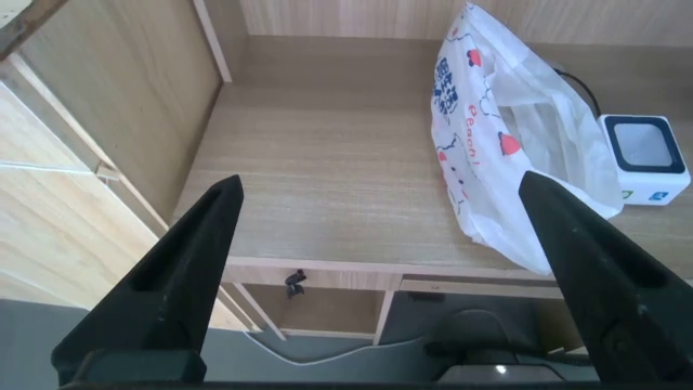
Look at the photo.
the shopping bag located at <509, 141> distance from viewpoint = 14 inches.
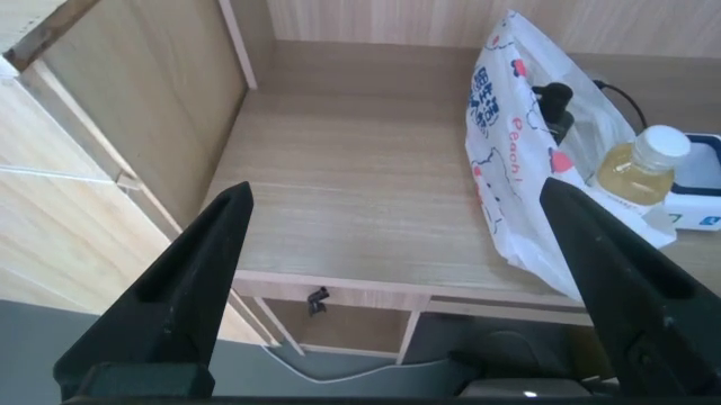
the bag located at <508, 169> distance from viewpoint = 15 inches.
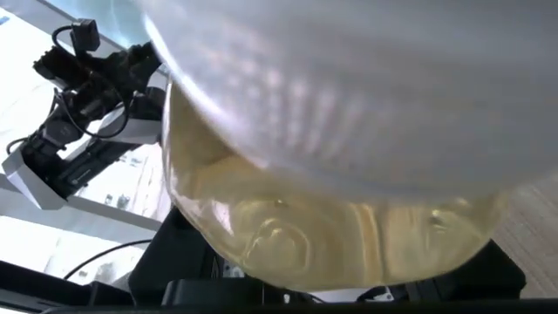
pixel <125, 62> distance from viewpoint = 19 inches.
